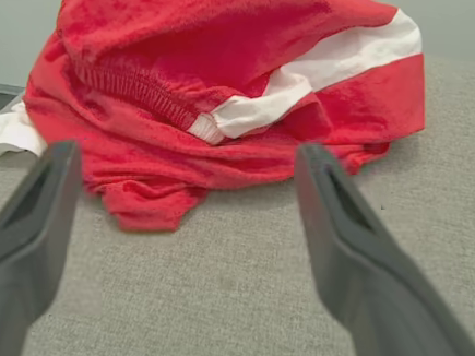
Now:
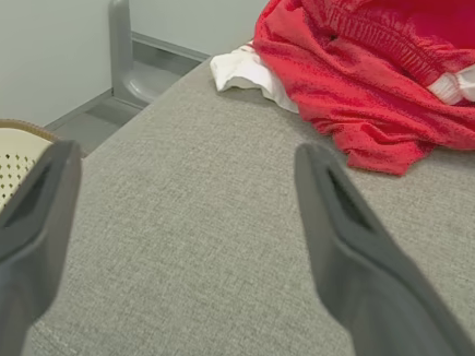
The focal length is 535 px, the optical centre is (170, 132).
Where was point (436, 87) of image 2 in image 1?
[196, 129]
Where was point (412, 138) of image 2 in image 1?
[180, 187]
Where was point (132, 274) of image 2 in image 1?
out of view
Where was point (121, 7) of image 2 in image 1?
out of view
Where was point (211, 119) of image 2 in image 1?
out of view
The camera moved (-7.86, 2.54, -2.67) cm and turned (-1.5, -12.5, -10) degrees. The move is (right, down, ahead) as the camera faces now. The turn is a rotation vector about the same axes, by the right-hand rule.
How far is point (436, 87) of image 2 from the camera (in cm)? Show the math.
Same point in image 1: (196, 129)
Lens distortion: small
Without the rotation = (196, 129) rotated by (1.5, 12.5, 10) degrees = (317, 130)
Disparity in x = 317 − 436 = -119 px
Pixels from centre = 317 − 170 = 147 px
Depth = (focal length × move right − pixels from centre × move ahead) ÷ disparity = (535 × (-7.86) − 147 × (-2.67)) ÷ (-119) = (-4205.1 − (-392.49)) ÷ (-119) = -3812.61 ÷ (-119) = 32.0 cm
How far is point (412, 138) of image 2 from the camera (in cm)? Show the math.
Same point in image 1: (180, 187)
Lens distortion: small
Without the rotation = (180, 187) rotated by (1.5, 12.5, 10) degrees = (289, 185)
Disparity in x = 289 − 412 = -123 px
Pixels from centre = 289 − 170 = 119 px
Depth = (focal length × move right − pixels from centre × move ahead) ÷ disparity = (535 × (-7.86) − 119 × (-2.67)) ÷ (-123) = (-4205.1 − (-317.73)) ÷ (-123) = -3887.37 ÷ (-123) = 31.6 cm
